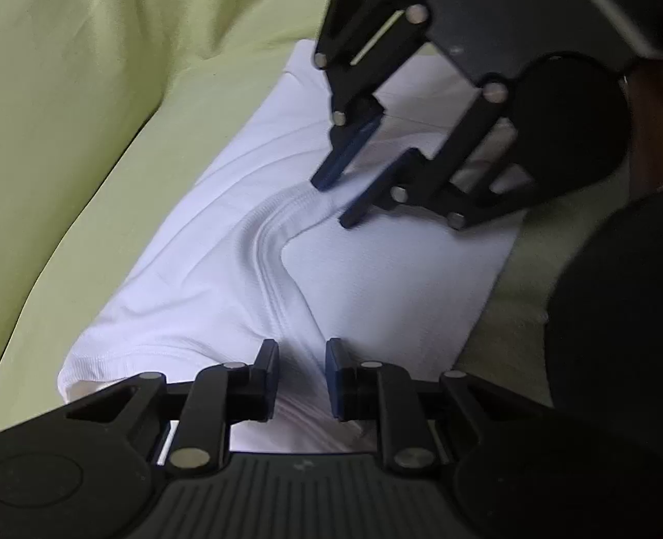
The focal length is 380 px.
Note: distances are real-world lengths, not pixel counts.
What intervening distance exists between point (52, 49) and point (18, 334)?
39.1 cm

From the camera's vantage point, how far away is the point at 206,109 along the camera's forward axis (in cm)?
39.5

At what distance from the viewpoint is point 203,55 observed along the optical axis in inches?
20.56

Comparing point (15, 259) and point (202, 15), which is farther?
point (202, 15)

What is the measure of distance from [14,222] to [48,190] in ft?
0.223

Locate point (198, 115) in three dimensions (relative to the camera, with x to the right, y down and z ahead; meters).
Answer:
(-0.153, -0.178, 0.399)

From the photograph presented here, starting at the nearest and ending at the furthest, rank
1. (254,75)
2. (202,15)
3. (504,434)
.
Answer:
(504,434) → (254,75) → (202,15)

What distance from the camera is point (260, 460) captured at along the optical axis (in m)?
0.061

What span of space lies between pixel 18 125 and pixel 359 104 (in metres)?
0.483

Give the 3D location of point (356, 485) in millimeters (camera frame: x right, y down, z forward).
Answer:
(5, 35, 55)

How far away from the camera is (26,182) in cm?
38.2

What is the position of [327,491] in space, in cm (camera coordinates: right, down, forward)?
(0.0, 3.6, 5.4)

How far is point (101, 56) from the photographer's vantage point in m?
0.409

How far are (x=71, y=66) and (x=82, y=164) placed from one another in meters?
0.147

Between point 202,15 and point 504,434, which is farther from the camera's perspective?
point 202,15

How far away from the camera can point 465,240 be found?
0.159 m

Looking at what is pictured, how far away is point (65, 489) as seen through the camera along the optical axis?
43 millimetres

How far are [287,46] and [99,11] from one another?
0.296 metres

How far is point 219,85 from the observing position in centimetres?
42.6

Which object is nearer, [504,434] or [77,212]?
[504,434]

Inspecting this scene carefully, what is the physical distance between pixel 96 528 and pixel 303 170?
0.192m

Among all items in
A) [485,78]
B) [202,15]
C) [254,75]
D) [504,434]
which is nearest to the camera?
[504,434]

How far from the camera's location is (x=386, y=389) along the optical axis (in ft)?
0.295
